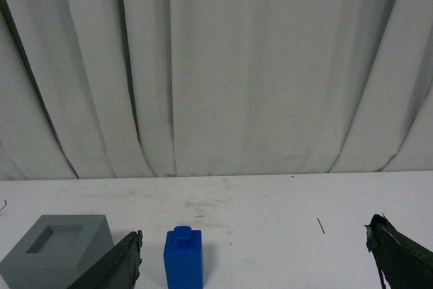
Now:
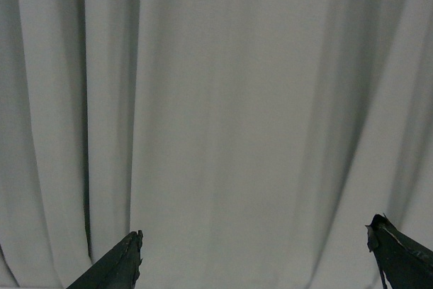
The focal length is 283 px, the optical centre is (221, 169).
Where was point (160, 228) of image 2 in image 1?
[201, 110]
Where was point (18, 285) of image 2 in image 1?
[78, 177]
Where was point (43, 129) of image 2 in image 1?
[84, 10]
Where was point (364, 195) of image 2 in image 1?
[396, 60]
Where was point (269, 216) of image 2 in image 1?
[303, 89]
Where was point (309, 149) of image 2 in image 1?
[343, 13]
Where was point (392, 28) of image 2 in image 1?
out of view
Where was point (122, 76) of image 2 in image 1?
out of view
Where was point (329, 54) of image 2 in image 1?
out of view
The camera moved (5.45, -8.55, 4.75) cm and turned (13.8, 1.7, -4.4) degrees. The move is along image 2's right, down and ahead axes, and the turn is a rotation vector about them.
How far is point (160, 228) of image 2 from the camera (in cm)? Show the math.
Same point in image 1: (201, 110)
Lens distortion: small
Corrected for the turn = (201, 110) rotated by (-13.8, -1.7, 4.4) degrees = (195, 177)
Disparity in y = 177 − 228 = -51 px
Pixels from centre = 177 − 169 = 8 px
Depth = (focal length × move down − pixels from centre × move ahead) / disparity = (283 × (-8.55) − 8 × 4.75) / (-51) = (-2419.65 − 38) / (-51) = -2457.65 / (-51) = 48.2 cm
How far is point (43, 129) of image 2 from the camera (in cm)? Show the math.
Same point in image 1: (84, 10)
Lens distortion: small
Corrected for the turn = (84, 10) rotated by (-13.8, -1.7, 4.4) degrees = (97, 80)
Disparity in x = 97 − 43 = 54 px
Pixels from centre = 97 − 221 = -124 px
Depth = (focal length × move right − pixels from centre × move ahead) / disparity = (283 × 5.45 − (-124) × 4.75) / 54 = (1542.35 − (-589)) / 54 = 2131.35 / 54 = 39.5 cm
